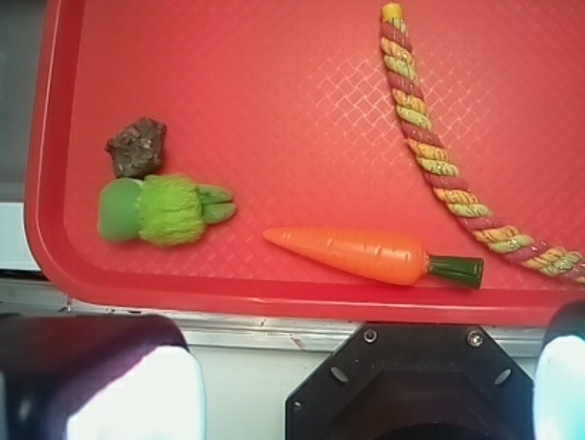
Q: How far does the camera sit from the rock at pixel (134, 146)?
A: 27.5 cm.
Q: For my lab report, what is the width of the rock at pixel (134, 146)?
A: 3.3 cm.
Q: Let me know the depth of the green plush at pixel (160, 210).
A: 26.3 cm.
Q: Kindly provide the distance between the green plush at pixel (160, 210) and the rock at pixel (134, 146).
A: 4.4 cm.
